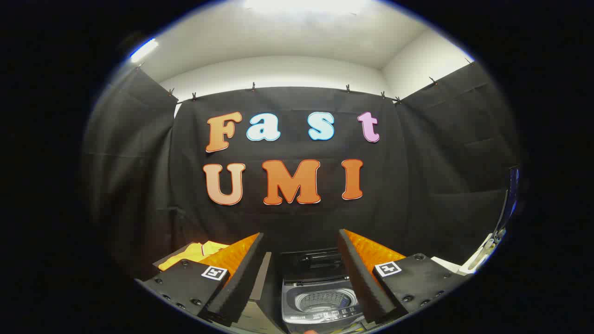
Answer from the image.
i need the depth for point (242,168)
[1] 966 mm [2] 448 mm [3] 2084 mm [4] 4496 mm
1
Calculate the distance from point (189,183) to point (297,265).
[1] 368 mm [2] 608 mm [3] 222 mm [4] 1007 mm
4
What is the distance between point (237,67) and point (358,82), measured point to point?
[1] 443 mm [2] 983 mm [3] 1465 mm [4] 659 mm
3
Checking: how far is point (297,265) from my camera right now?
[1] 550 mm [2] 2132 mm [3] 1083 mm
1
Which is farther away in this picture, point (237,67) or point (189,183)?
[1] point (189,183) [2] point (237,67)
2
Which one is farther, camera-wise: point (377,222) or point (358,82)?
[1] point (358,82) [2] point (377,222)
1
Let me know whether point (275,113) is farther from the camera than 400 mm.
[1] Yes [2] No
1
